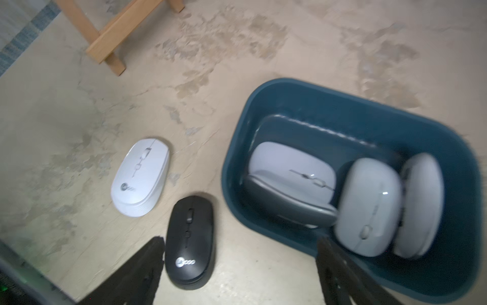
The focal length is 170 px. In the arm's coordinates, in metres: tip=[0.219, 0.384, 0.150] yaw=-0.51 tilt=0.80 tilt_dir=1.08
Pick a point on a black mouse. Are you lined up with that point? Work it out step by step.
Black mouse: at (190, 238)
Going straight down, the gripper lands at: (244, 229)
Offset right in the image ≈ -0.063 m
Offset up in the image ≈ -0.008 m
Image right, in the arm's axes = (cos(yaw), sin(yaw)) = (cos(-0.51), sin(-0.51)) = (0.873, -0.488)
Image up, in the arm's axes = (-sin(yaw), cos(yaw)) = (0.488, 0.873)
Move = offset right * image right + offset up * image up = -0.063 * (0.873, -0.488) + (-0.008) * (0.488, 0.873) = (-0.059, 0.024) m
Target = tip + move = (0.219, 0.384) + (-0.059, 0.024) = (0.160, 0.408) m
Distance to move = sqrt((-0.059)^2 + 0.024^2) = 0.064 m
Lined up (within 0.02 m)? 0.064 >= 0.02, so no
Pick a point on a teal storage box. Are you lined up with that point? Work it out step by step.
Teal storage box: at (340, 127)
Going straight down, the gripper lands at: (244, 229)
Offset right in the image ≈ 0.137 m
Offset up in the image ≈ 0.126 m
Image right, in the arm's axes = (cos(yaw), sin(yaw)) = (cos(-0.51), sin(-0.51)) = (0.873, -0.488)
Image up, in the arm's axes = (-sin(yaw), cos(yaw)) = (0.488, 0.873)
Move = offset right * image right + offset up * image up = 0.137 * (0.873, -0.488) + 0.126 * (0.488, 0.873) = (0.181, 0.043) m
Target = tip + move = (0.219, 0.384) + (0.181, 0.043) = (0.400, 0.427) m
Distance to move = sqrt(0.181^2 + 0.043^2) = 0.186 m
Lined up (within 0.02 m)? 0.186 >= 0.02, so no
